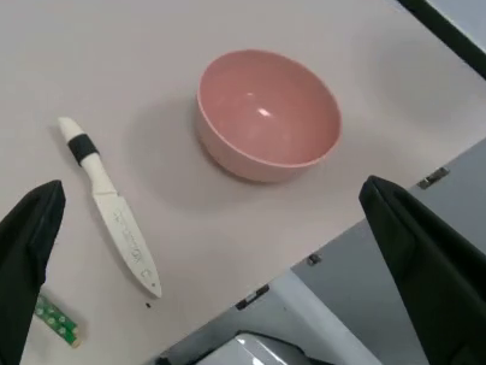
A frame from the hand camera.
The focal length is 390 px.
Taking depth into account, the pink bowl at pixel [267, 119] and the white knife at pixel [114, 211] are 21.1 cm apart.
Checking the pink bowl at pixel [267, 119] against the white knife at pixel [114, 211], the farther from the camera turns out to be the pink bowl.
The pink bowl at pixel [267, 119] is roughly 14.6 cm across.
